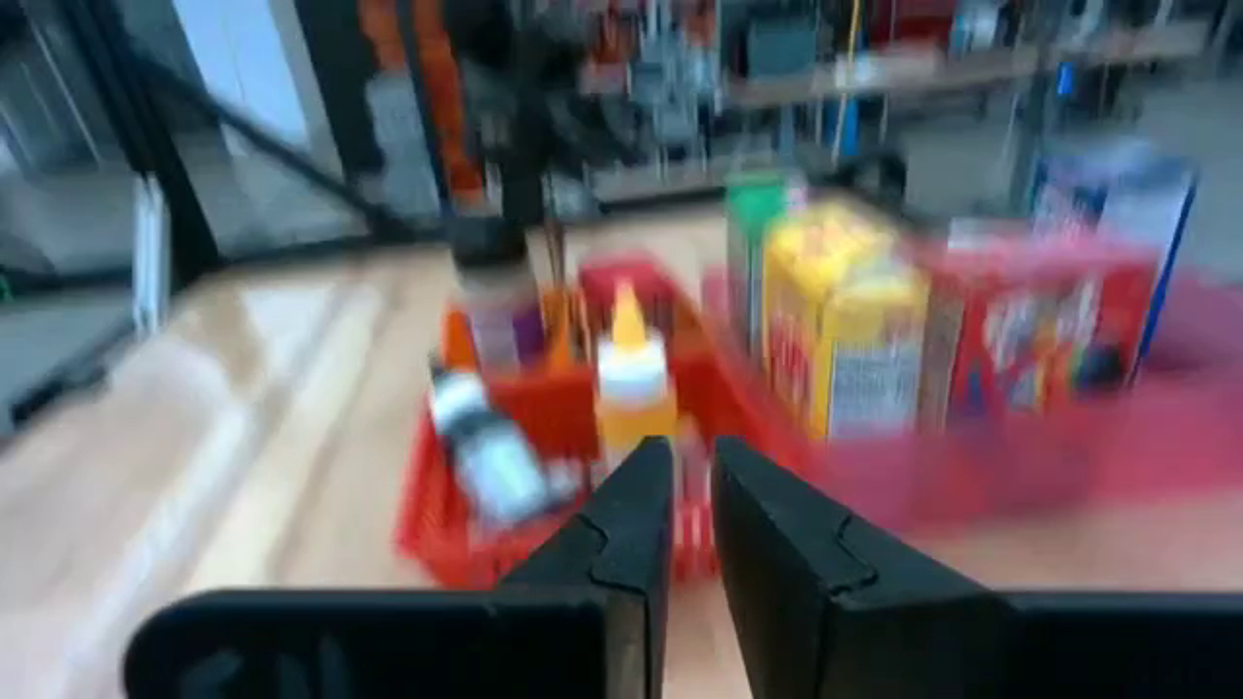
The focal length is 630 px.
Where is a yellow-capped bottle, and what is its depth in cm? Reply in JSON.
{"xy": [636, 400], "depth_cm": 24.8}
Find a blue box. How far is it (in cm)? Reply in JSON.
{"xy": [1115, 185], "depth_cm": 30.5}
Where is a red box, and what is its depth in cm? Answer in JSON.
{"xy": [1038, 299], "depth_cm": 23.5}
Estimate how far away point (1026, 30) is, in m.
2.364
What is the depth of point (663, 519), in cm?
7.4
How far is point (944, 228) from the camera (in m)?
0.553
